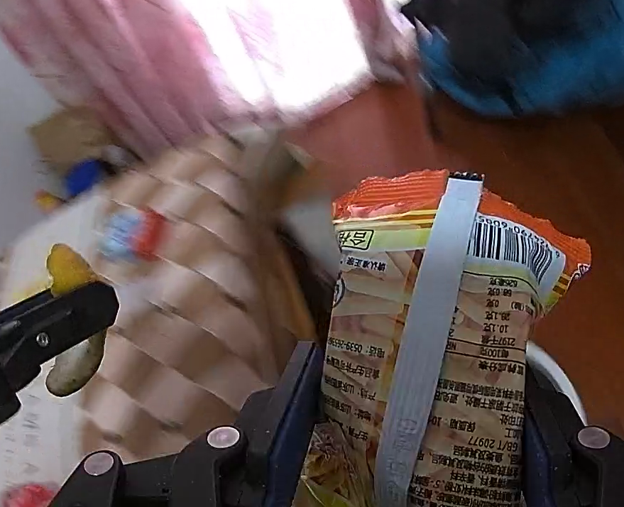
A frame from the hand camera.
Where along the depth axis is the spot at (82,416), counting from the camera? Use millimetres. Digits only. 393
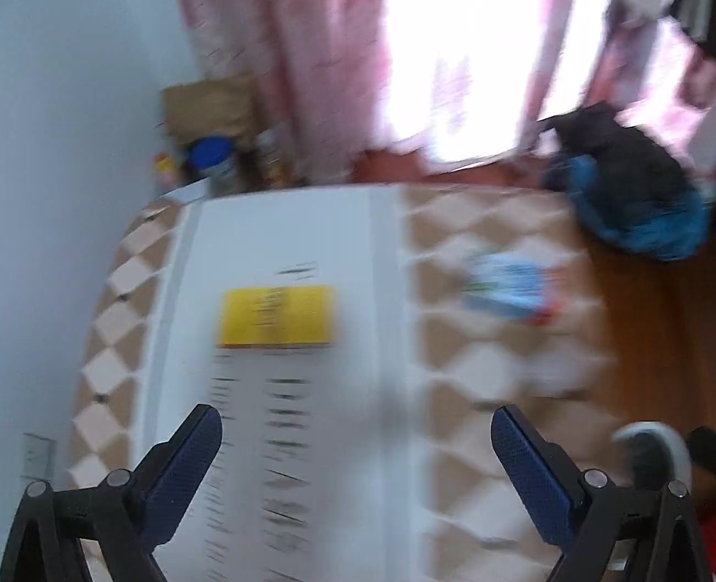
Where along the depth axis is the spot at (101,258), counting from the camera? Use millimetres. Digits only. 625
